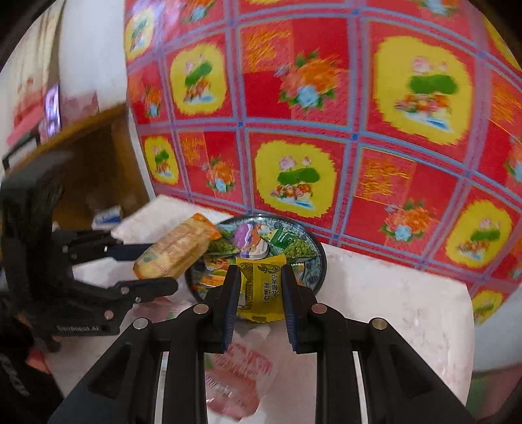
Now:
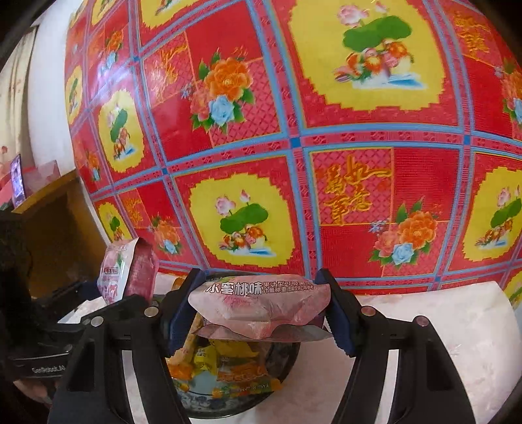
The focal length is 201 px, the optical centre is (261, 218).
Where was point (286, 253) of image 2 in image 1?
[323, 209]
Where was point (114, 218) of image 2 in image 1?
[164, 152]
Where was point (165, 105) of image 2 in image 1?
[257, 74]
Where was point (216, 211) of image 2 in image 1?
[278, 166]
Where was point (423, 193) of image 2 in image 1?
[426, 197]
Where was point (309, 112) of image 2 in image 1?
[370, 121]
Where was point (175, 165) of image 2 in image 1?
[252, 123]
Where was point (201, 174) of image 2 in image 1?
[275, 136]
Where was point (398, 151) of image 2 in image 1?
[418, 165]
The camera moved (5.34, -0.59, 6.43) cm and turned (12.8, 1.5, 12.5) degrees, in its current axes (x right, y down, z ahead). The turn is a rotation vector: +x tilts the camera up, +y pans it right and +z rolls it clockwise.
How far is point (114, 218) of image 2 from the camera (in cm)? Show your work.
In image 1: (164, 152)
Lens distortion: too large to triangulate
Estimated depth ≈ 30.4 cm
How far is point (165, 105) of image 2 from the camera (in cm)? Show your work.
In image 1: (257, 74)
Lens distortion: too large to triangulate
Estimated depth ≈ 15.9 cm
